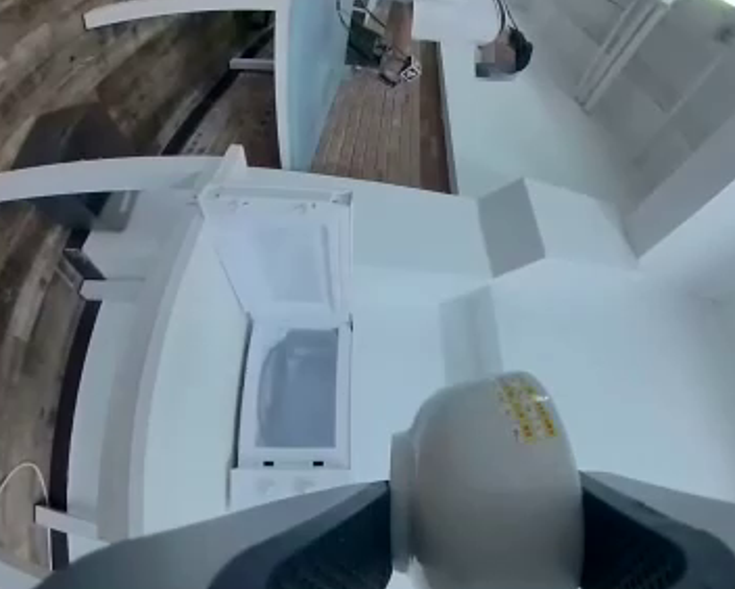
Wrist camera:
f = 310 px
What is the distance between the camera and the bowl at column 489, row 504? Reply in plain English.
Somewhere near 7.4cm.

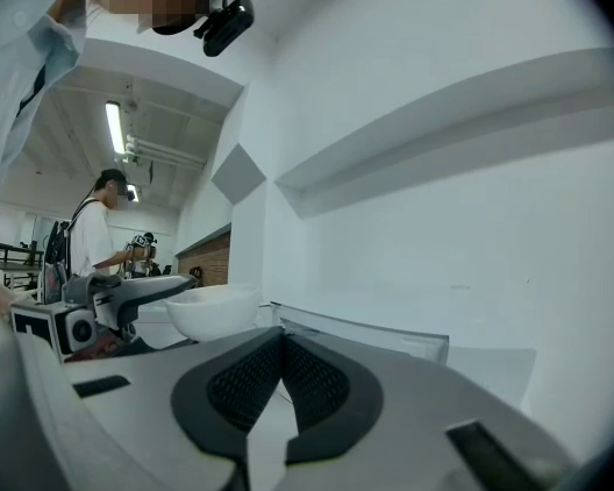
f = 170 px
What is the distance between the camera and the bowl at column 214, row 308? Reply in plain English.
Somewhere near 12.6cm.

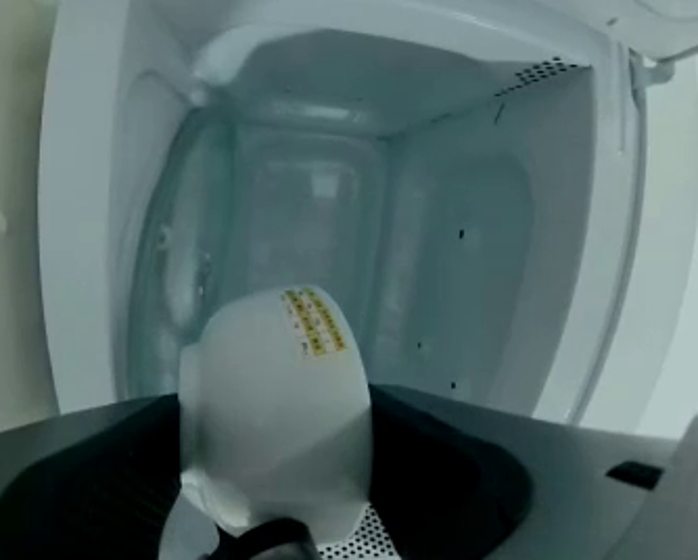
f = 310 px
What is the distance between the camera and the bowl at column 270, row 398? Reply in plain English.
Somewhere near 7.9cm.

